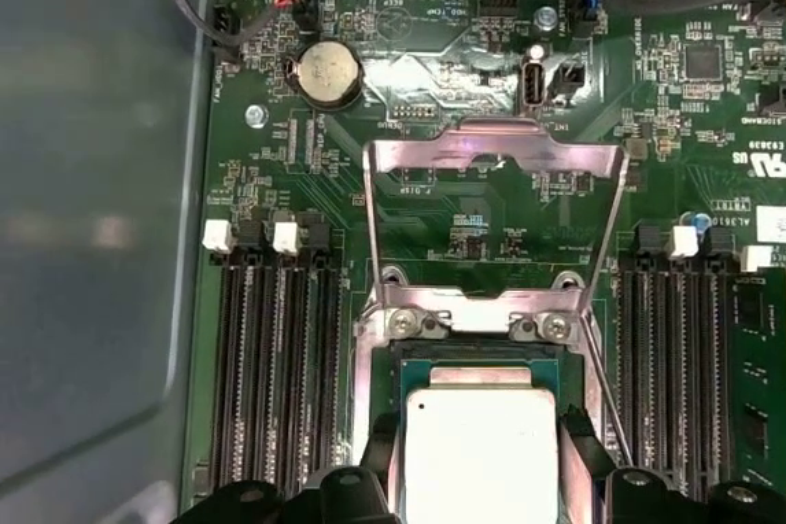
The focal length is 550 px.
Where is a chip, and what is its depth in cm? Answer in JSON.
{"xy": [703, 56], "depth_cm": 17.7}
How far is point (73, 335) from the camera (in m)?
0.122
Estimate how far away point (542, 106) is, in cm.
17.6
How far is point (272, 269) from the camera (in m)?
0.168
